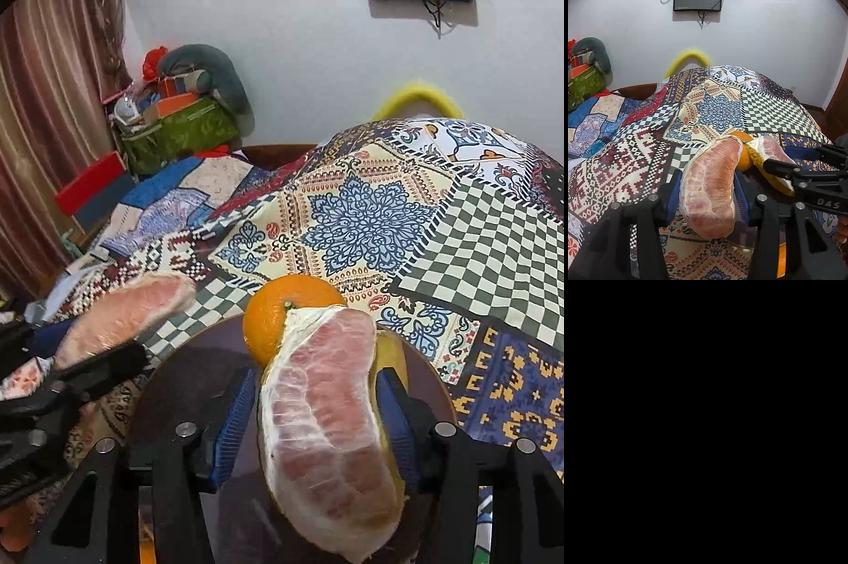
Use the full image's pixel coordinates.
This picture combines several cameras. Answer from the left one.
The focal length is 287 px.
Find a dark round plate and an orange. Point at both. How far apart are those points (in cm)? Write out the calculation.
Dark round plate: at (182, 378), depth ≈ 17.5 cm
Orange: at (271, 314), depth ≈ 16.0 cm
Difference across the image ≈ 7.8 cm
Depth difference = 17.5 - 16.0 = 1.5 cm
Distance = √(difference across the image² + depth difference²) = √(7.8² + 1.5²) = 7.9 cm
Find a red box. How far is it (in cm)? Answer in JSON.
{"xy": [90, 184], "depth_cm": 68.1}
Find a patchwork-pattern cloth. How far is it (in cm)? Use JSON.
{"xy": [506, 240], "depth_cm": 22.2}
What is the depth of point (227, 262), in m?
0.26
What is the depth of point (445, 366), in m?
0.17
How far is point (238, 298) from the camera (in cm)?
22.5
